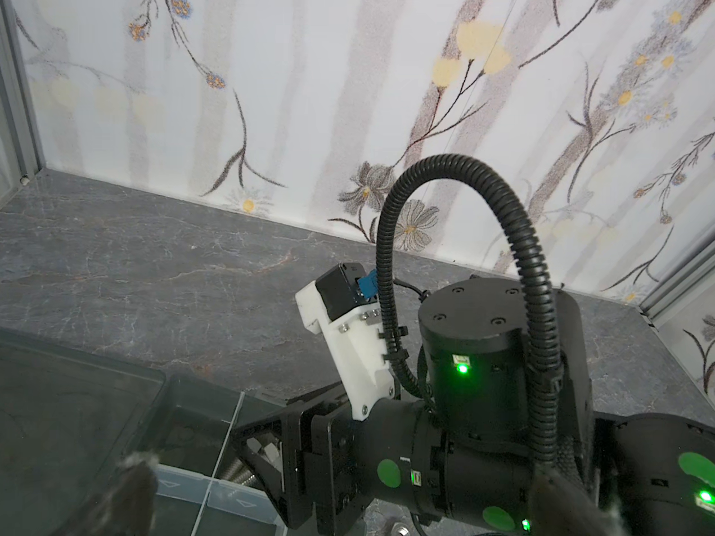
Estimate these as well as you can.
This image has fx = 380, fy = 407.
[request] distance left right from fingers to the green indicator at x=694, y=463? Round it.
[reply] Right 15cm
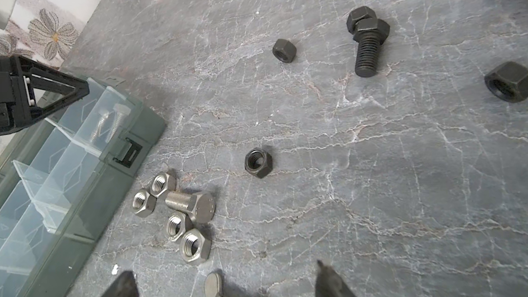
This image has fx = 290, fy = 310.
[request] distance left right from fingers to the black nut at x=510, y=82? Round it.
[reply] Right 16cm
